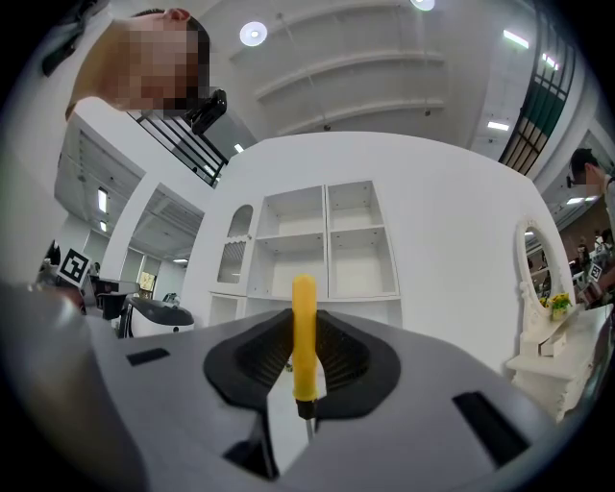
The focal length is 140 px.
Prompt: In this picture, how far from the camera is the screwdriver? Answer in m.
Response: 0.10m

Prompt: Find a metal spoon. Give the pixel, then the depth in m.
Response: Not found

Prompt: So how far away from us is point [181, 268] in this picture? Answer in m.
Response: 4.85m

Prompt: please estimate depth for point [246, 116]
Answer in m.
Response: 2.86m

